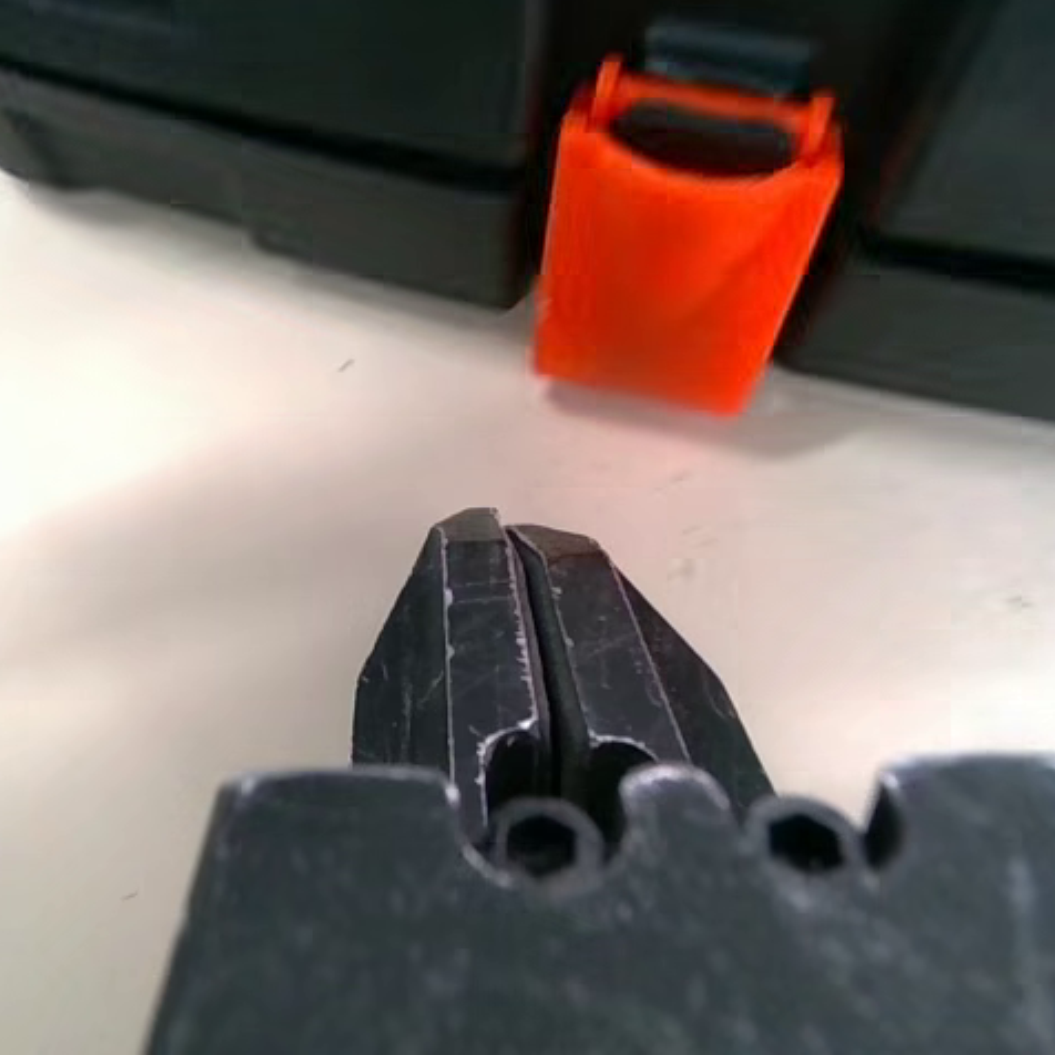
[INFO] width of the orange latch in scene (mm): 27
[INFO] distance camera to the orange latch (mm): 87
